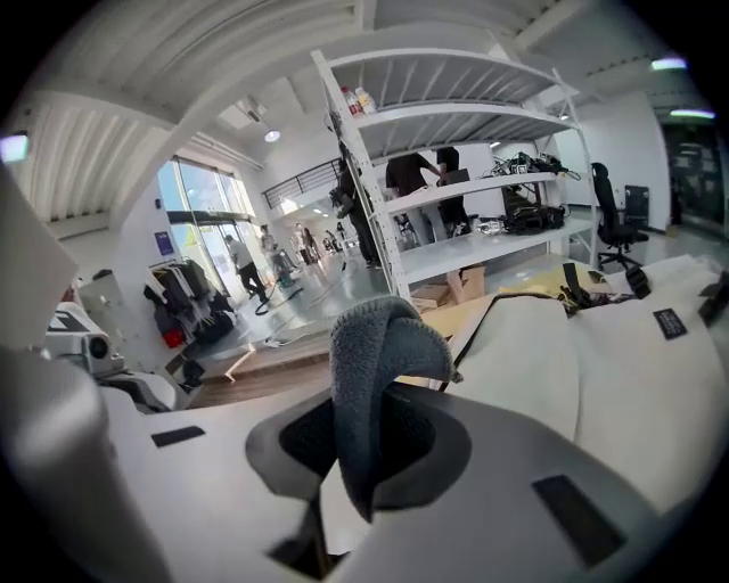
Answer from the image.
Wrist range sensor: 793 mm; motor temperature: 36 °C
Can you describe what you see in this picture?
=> A dark grey cloth is held close to the camera in a bright workshop-like room, with white metal shelves, a rack of clothes, pale fabric on a table and several people in the background.
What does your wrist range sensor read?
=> 793 mm
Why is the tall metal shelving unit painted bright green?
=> The shelving unit isn't green; it is white.
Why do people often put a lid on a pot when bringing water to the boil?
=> A lid traps heat and steam, so the water boils sooner and less energy is used.
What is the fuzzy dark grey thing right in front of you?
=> A piece of cloth
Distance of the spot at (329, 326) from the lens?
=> It's 166 cm away.
